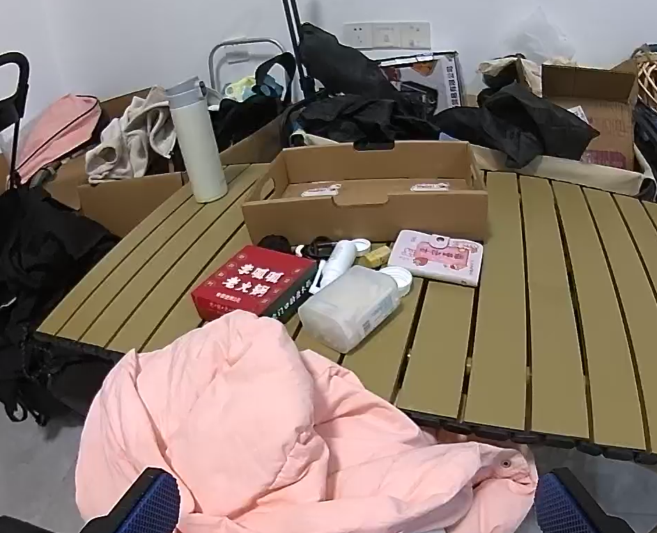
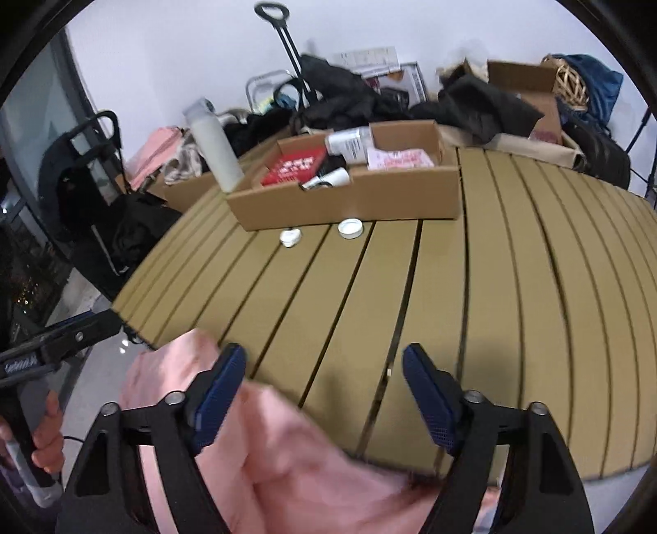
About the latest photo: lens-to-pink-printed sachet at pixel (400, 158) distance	37.3 centimetres.
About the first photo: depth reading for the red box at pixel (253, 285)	46.9 centimetres.
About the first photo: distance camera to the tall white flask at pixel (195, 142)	68.9 centimetres.
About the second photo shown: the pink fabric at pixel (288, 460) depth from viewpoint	13.6 centimetres.
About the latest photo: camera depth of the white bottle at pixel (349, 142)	38.5 centimetres.
